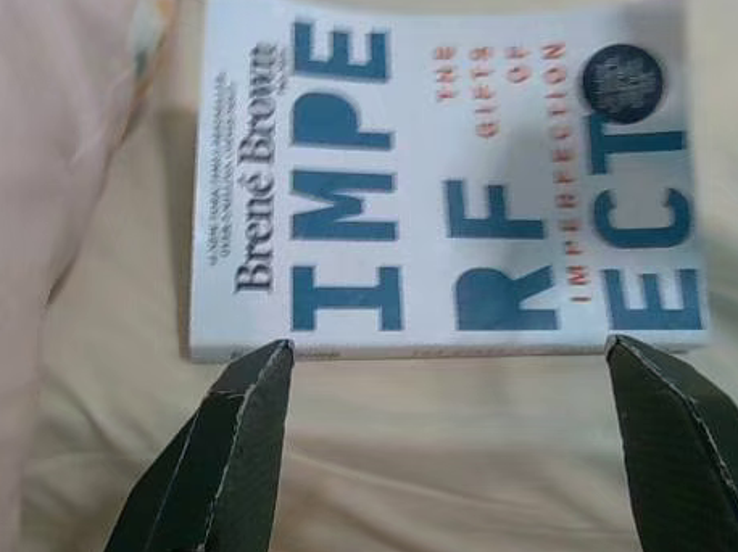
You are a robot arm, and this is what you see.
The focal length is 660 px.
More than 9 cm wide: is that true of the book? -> Yes.
